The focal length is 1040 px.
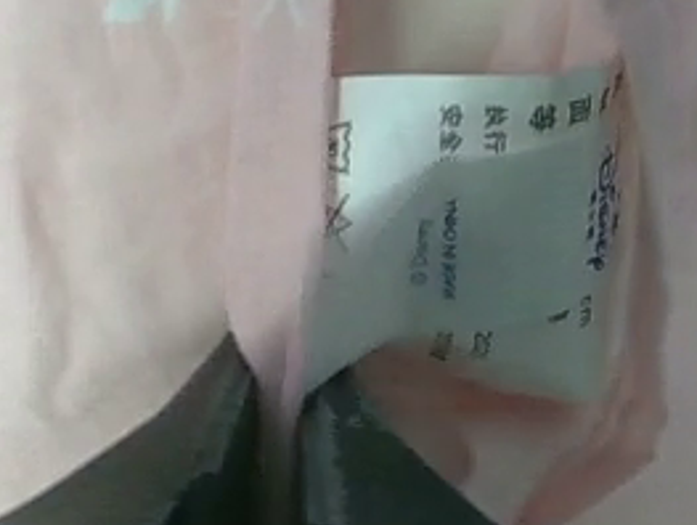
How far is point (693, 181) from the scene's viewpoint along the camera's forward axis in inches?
6.57

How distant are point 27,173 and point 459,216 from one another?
62 millimetres

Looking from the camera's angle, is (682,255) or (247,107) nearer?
(247,107)

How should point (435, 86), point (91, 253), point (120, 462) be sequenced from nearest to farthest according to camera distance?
point (120, 462)
point (435, 86)
point (91, 253)

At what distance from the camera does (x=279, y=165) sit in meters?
0.128

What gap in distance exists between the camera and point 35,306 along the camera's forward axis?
149 millimetres

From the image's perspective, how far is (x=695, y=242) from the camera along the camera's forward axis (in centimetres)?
17.1

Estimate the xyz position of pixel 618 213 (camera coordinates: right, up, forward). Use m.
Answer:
(0.036, 0.007, 0.139)

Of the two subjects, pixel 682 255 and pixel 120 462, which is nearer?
pixel 120 462

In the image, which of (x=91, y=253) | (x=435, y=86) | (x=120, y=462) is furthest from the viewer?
(x=91, y=253)

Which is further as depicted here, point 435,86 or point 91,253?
point 91,253

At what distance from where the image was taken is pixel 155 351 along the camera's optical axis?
0.153 metres

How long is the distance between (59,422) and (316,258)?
2.14 inches

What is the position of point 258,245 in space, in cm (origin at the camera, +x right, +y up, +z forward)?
(-1.1, 0.2, 13.1)

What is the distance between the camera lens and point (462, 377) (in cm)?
13.7

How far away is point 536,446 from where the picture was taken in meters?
0.146

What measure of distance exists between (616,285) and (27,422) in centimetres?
8.6

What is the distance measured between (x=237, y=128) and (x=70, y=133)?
0.090 feet

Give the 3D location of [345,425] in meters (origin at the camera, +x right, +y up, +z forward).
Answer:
(0.000, -0.017, 0.107)

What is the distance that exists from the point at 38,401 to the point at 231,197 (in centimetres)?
4.5

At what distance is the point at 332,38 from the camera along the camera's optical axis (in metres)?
0.129

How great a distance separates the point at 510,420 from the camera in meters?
0.143
